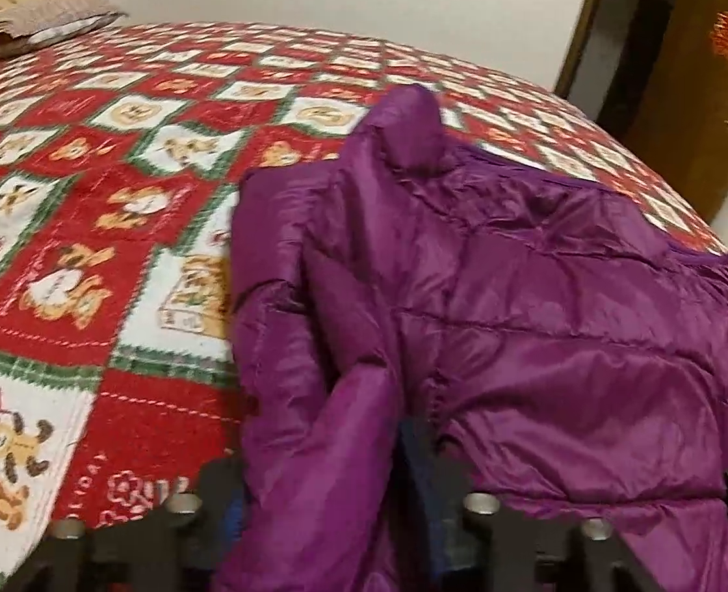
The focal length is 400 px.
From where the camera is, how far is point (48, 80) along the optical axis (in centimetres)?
36.1

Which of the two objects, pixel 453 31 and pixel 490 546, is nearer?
pixel 490 546

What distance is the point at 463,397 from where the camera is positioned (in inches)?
5.23

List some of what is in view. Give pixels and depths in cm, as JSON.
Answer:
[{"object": "bed", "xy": [0, 266], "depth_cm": 14.6}]

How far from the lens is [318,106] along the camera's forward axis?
37.6 centimetres

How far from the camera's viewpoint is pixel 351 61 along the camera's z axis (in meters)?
0.60

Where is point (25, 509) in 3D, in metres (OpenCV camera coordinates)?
(-0.108, 0.068, 0.079)

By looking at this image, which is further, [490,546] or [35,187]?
[35,187]

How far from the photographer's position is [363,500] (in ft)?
0.29

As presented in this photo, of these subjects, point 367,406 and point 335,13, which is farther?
point 335,13

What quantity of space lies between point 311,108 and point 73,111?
0.25 metres

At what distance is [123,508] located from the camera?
9.3 cm

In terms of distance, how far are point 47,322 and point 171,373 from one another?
6.8 centimetres

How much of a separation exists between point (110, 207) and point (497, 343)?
0.717 feet

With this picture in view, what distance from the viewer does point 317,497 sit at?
83mm

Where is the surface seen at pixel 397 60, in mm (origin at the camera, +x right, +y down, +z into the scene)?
(77, -477, 708)

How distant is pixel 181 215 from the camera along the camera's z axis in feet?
0.68

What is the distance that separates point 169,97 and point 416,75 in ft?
1.45
